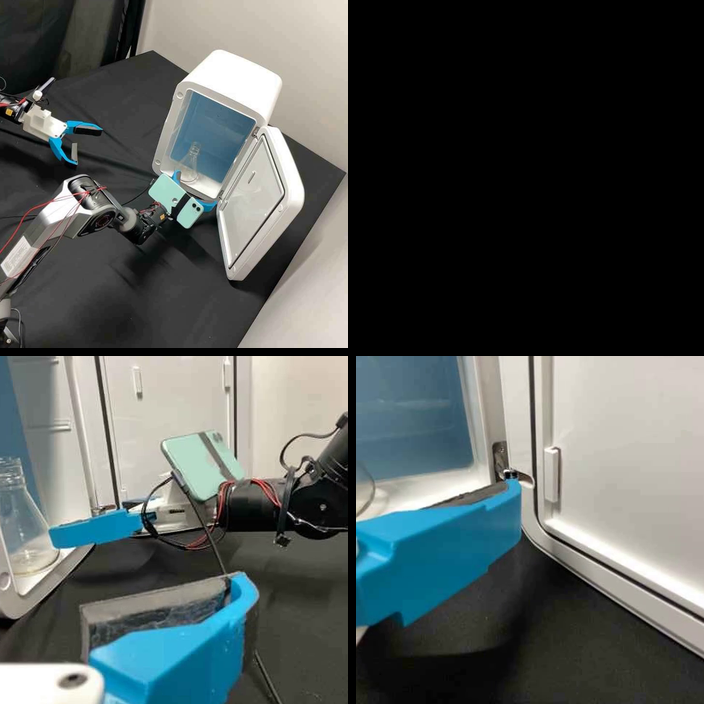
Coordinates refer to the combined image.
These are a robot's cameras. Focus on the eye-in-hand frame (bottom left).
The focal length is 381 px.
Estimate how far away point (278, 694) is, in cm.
32.1
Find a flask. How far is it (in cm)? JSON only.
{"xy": [15, 523], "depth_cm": 49.4}
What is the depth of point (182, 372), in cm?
59.8
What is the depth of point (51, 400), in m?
0.562
